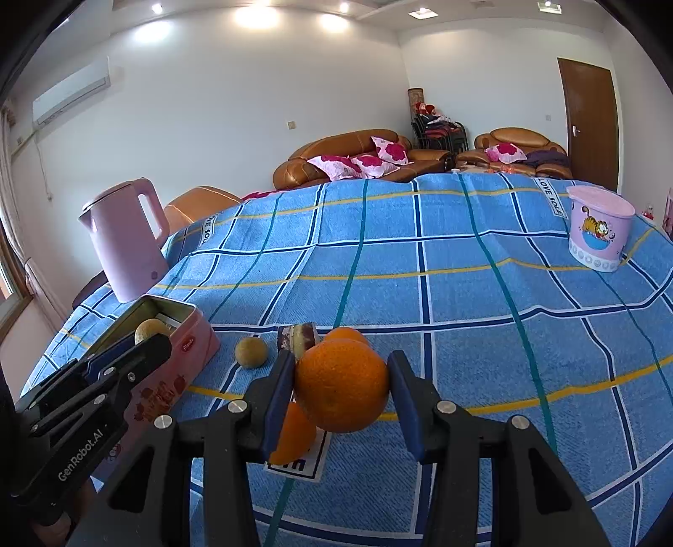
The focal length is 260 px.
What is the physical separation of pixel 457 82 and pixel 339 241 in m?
4.313

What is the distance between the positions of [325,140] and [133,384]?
2880 mm

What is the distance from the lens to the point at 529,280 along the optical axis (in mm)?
204

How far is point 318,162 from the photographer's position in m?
2.209

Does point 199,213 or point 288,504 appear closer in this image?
point 288,504

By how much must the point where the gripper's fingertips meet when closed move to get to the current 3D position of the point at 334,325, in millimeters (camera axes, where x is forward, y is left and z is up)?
(99, 5, 5)

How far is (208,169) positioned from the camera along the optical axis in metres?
1.958

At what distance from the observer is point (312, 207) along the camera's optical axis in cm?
40.2

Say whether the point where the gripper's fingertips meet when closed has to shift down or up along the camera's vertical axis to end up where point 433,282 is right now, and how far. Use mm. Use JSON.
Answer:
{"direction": "up", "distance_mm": 44}

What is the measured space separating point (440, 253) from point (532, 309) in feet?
0.443

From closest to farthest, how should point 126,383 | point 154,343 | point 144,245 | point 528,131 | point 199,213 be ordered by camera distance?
point 126,383, point 154,343, point 144,245, point 199,213, point 528,131

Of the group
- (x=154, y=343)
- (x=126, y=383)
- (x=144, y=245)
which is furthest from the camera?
(x=144, y=245)

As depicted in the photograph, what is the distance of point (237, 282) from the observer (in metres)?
0.336

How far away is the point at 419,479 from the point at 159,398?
8.09 inches

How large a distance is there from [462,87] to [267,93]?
290.5cm

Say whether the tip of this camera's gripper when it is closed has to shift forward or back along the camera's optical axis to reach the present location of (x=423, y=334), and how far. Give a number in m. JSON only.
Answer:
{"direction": "forward", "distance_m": 0.066}

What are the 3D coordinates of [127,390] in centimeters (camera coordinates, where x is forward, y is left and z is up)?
(9.3, 11.1, -5.3)

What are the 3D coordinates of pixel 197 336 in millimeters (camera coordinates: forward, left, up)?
(209, 129, -43)

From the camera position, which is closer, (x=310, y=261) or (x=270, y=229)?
(x=310, y=261)

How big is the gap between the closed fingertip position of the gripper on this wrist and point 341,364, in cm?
2.5

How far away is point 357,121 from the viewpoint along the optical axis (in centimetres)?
287.3

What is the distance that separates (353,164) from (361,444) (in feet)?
8.249

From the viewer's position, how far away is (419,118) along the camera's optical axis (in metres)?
3.140

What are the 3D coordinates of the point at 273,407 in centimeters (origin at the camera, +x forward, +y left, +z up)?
(7.6, 2.1, -3.9)

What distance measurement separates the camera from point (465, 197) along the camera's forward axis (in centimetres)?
33.0

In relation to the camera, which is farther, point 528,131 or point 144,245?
point 528,131

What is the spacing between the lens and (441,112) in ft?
10.541
